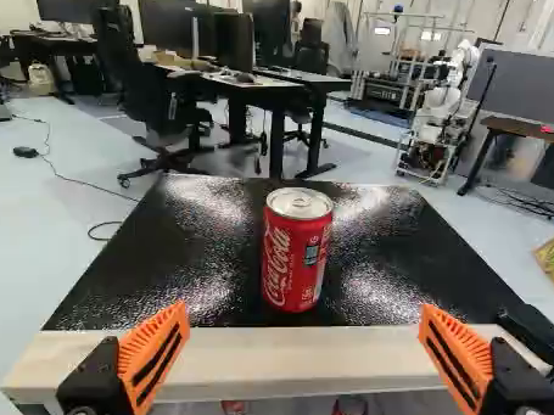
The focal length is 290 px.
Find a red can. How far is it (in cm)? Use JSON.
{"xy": [297, 263], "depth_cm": 24.2}
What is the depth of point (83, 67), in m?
4.252
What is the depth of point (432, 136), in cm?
274.5
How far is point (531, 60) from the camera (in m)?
2.524
